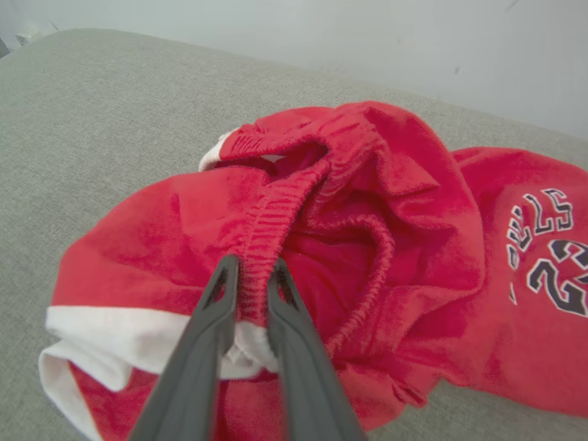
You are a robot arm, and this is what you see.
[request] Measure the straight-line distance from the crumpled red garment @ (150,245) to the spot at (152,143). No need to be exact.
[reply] 13 cm.
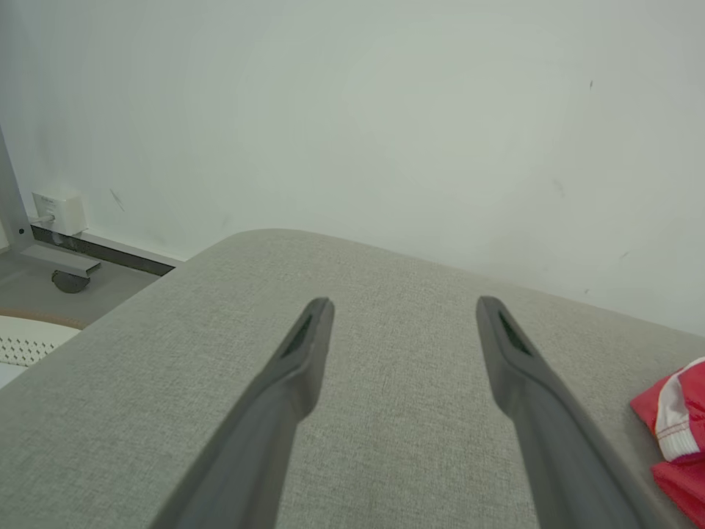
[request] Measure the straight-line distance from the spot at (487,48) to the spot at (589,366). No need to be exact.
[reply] 48 cm.
